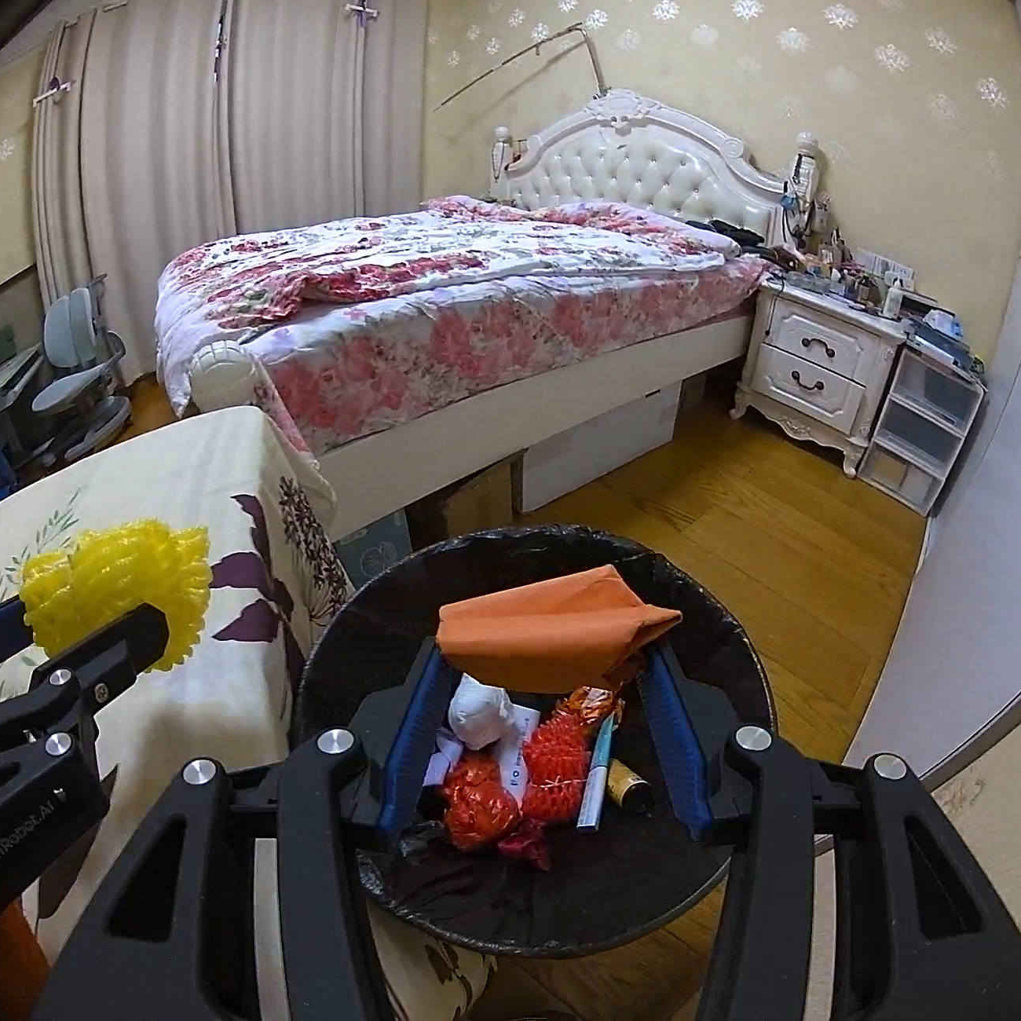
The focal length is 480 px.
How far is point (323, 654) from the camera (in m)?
0.254
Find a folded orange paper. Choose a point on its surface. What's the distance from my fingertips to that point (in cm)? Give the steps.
Where the fingertips would meet: pixel (545, 662), depth: about 12.9 cm
Folded orange paper: pixel (543, 628), depth: about 10.9 cm
Forward = object depth - fingertip depth = 10.9 - 12.9 = -2.0 cm
Right of the fingertips: about -0.1 cm
Down from the fingertips: about -1.4 cm
Distance = sqrt(forward^2 + right^2 + down^2) = sqrt((-2.0)^2 + (-0.1)^2 + (-1.4)^2) = 2.4 cm
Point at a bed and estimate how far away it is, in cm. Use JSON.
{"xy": [458, 314], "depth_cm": 72.2}
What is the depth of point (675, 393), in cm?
142.2
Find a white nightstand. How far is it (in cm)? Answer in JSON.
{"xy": [818, 369], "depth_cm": 135.8}
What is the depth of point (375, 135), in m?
2.118
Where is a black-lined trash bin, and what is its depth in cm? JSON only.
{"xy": [740, 644], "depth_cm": 27.2}
